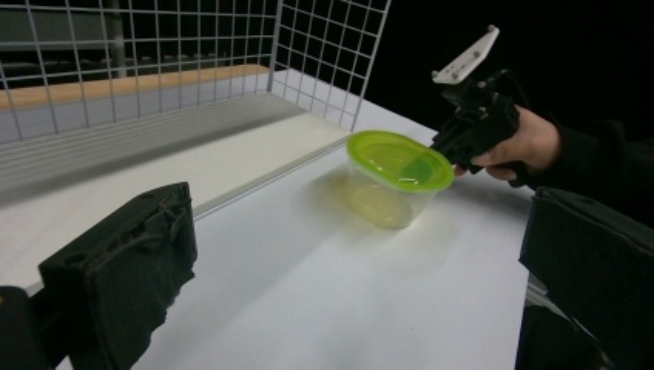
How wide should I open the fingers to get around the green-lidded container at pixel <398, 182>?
About 8.3 cm

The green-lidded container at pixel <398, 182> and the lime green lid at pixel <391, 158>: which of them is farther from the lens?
The lime green lid

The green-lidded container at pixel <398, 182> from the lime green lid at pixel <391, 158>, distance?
About 8.1 cm

